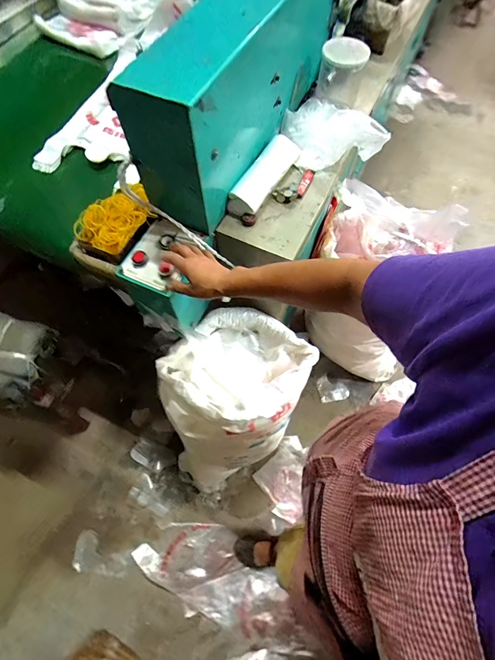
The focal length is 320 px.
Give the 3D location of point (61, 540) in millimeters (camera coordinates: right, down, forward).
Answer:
(-615, 696, 1066)

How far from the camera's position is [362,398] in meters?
1.26

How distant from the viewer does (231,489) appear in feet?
3.69

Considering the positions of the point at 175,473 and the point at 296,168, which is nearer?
the point at 296,168

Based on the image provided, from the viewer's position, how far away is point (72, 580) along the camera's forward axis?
3.300ft

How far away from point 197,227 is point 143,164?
0.14 m

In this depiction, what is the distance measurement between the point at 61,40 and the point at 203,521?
1632mm

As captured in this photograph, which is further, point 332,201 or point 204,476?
point 204,476

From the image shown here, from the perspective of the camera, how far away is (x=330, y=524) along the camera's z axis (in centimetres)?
39.6

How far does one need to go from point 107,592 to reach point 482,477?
4.013 feet

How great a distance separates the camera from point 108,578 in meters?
1.01

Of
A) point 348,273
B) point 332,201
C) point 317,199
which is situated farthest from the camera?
point 332,201

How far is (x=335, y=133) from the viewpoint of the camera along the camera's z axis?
68.0 cm

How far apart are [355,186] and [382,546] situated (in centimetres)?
78.0

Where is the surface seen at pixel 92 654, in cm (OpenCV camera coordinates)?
(-44.2, 92.7, 92.2)

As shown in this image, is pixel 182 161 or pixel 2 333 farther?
pixel 2 333

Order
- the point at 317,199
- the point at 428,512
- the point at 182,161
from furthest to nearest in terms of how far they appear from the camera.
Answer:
the point at 317,199 → the point at 182,161 → the point at 428,512

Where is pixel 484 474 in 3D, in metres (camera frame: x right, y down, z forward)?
(0.140, 0.085, 0.190)

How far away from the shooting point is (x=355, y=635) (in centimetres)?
34.6

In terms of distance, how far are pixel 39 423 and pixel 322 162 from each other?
1251mm

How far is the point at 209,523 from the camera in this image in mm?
1089

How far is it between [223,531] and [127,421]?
0.51 m

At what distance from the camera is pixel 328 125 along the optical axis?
0.69 meters
